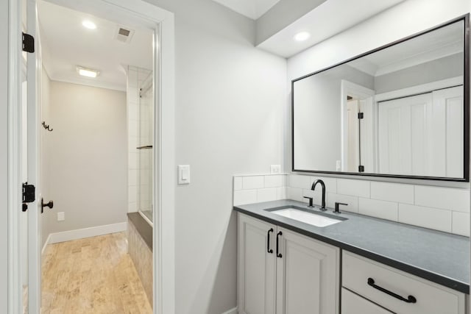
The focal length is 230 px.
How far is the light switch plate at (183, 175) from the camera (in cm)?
151.1
